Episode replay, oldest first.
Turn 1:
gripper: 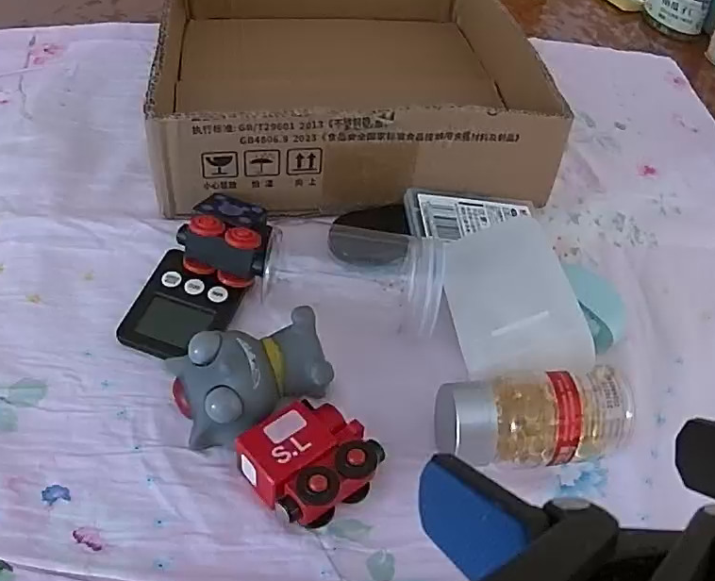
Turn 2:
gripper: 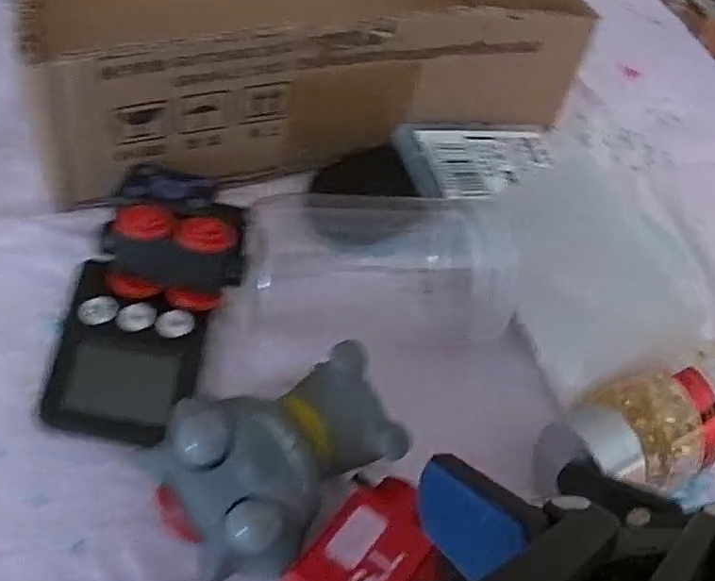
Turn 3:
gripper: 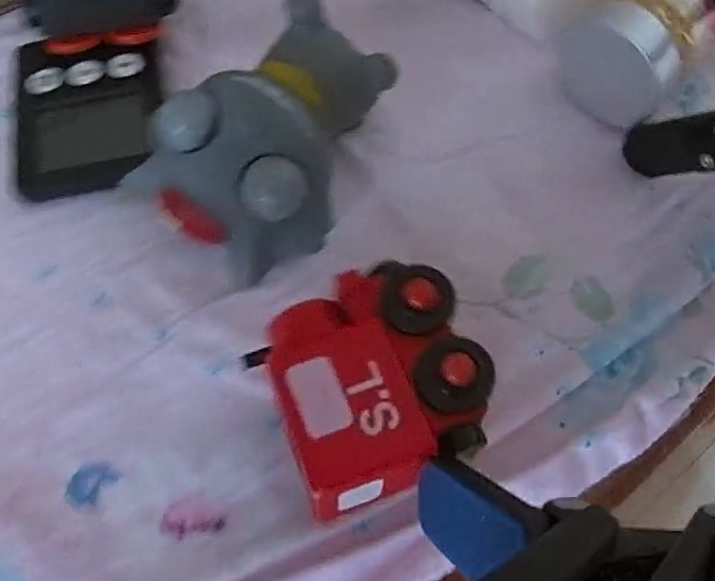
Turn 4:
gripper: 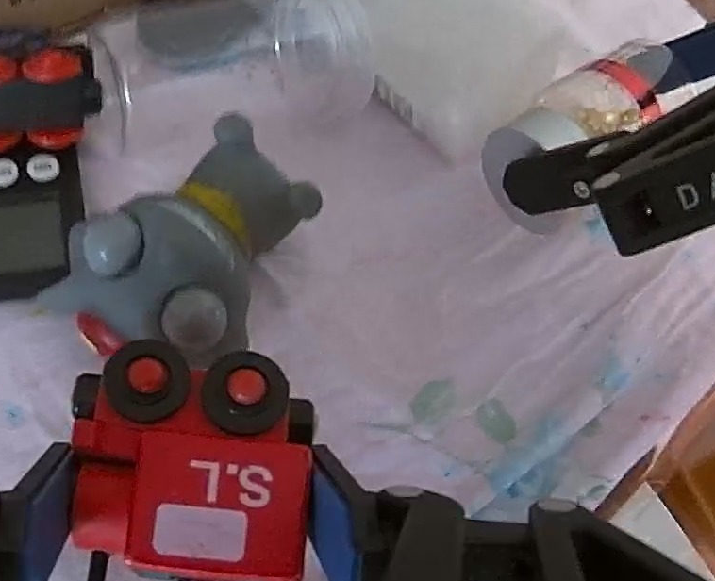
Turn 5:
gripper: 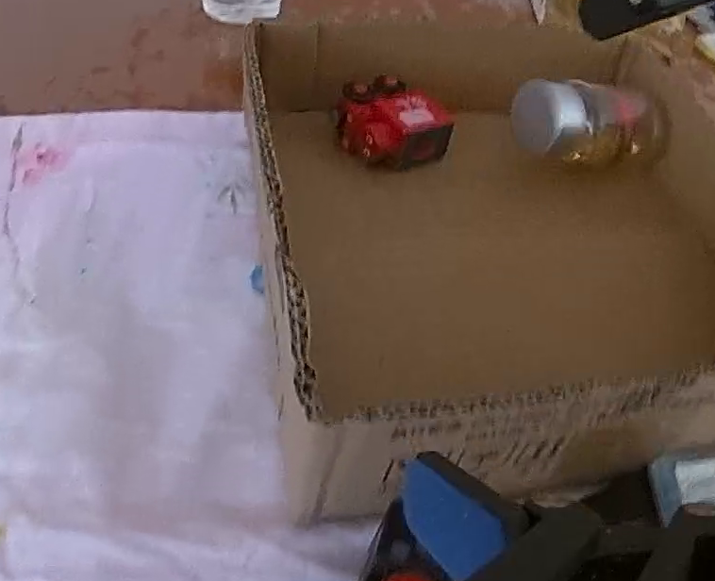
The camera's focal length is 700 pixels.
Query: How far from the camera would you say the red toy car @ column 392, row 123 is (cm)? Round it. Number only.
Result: 35
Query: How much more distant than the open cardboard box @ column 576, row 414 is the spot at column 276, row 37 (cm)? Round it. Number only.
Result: 14
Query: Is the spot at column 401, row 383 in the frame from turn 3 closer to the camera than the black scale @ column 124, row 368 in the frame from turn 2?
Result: yes
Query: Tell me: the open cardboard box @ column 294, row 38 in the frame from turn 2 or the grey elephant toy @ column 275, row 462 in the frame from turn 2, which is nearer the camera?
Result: grey elephant toy
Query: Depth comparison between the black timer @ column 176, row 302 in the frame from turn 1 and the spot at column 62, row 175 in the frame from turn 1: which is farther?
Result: spot at column 62, row 175 in the frame from turn 1
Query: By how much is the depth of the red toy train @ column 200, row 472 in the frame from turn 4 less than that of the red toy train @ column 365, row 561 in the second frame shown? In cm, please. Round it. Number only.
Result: 6
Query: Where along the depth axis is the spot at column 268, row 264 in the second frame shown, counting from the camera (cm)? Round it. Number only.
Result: 23
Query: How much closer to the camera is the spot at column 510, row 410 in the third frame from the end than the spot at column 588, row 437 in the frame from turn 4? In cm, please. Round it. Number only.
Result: 4
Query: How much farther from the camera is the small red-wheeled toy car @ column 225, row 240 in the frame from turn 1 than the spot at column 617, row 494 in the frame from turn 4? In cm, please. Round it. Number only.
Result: 14
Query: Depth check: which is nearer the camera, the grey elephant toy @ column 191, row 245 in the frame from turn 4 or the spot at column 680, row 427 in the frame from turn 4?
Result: grey elephant toy @ column 191, row 245 in the frame from turn 4
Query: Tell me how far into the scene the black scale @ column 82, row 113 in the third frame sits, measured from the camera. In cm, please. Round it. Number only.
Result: 21
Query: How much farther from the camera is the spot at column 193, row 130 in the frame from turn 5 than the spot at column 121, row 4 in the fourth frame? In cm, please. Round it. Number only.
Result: 12
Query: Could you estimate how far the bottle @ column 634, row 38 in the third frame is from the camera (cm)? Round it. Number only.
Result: 20
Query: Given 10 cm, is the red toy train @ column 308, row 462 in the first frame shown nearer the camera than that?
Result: no
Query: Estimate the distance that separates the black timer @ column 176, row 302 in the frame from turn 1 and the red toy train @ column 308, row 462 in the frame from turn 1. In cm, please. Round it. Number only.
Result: 12
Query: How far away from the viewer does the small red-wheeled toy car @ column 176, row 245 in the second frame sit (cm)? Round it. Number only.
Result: 22
